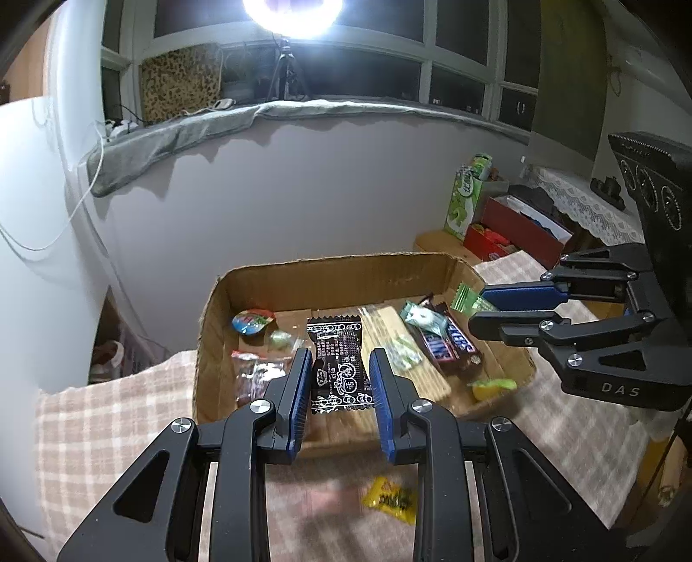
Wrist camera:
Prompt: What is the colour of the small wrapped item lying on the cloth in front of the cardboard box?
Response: The small wrapped item is yellow.

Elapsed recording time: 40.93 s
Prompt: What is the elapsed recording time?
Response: The elapsed recording time is 40.93 s.

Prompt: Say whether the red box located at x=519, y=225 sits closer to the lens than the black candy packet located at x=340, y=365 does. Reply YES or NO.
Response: NO.

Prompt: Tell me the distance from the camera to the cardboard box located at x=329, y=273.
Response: It's roughly 10.6 in from the lens.

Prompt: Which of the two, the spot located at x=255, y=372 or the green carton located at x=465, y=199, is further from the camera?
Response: The green carton is farther.

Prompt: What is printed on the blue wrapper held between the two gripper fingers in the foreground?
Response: The wrapper is black, with white printing.

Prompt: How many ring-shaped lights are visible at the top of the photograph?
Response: There is one ring-shaped light visible.

